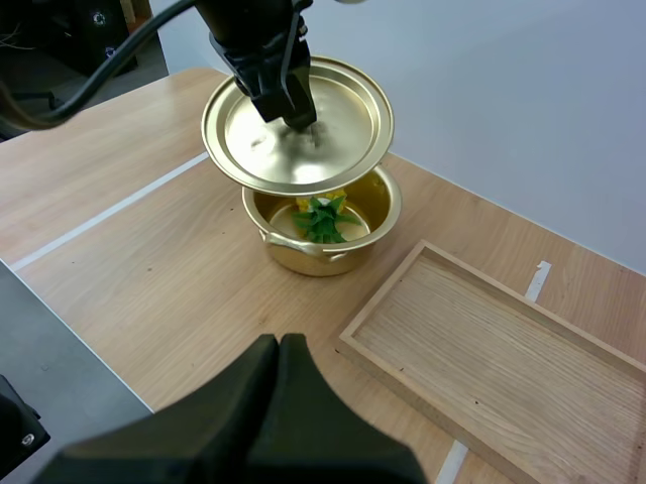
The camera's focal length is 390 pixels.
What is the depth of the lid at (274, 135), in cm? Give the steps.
True size ≈ 17.1 cm
Edges: (208, 152), (391, 107)
Size in the image = √((391 - 208)² + (152 - 107)²) = 188 px
Distance = focal length × true size / size in the image = 390 × 17.1 / 188 = 35.5 cm
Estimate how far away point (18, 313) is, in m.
1.162
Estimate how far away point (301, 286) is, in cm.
41.4
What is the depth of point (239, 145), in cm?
34.7
